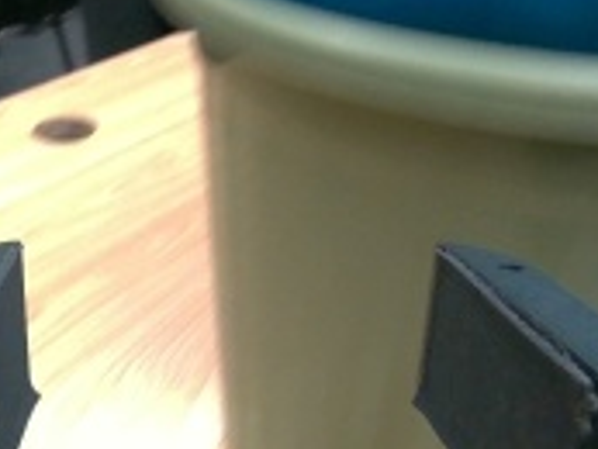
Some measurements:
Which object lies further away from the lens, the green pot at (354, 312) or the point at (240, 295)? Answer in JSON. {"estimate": "point at (240, 295)"}
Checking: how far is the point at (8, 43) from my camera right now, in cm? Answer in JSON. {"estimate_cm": 254.4}
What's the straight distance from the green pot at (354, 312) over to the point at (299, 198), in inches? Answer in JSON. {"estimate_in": 1.4}
